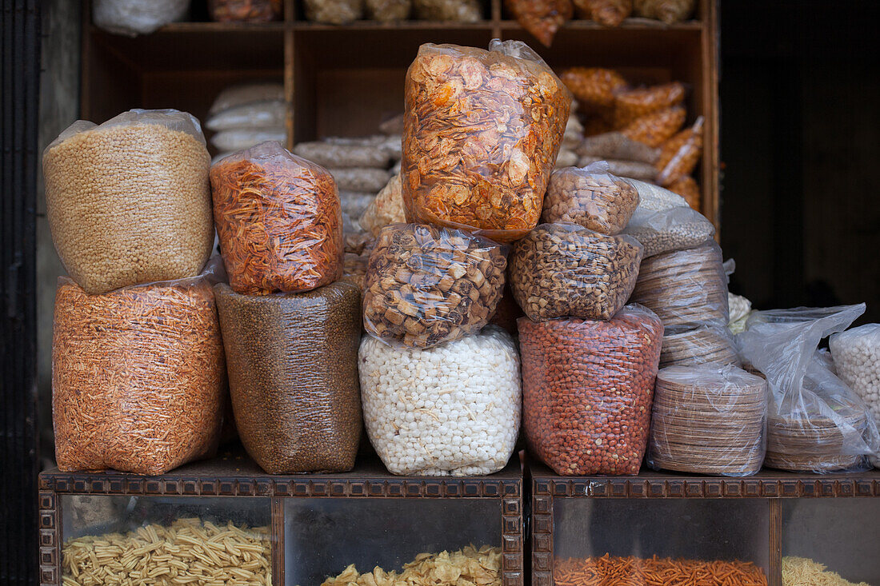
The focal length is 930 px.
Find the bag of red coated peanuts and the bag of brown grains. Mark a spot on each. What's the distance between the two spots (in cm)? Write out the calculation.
Bag of red coated peanuts: pixel (590, 391), depth ≈ 159.5 cm
Bag of brown grains: pixel (137, 376), depth ≈ 160.1 cm
Gap across the image ≈ 78.4 cm
Depth gap = 160.1 - 159.5 = 0.6 cm
Total distance = sqrt(gap across the image^2 + depth gap^2) = sqrt(78.4^2 + 0.6^2) = 78.4 cm
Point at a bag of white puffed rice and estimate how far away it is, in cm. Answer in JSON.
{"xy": [442, 404], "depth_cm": 158.1}
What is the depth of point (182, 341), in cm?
163.4
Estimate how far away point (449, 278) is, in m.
1.565
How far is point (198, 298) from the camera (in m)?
1.651
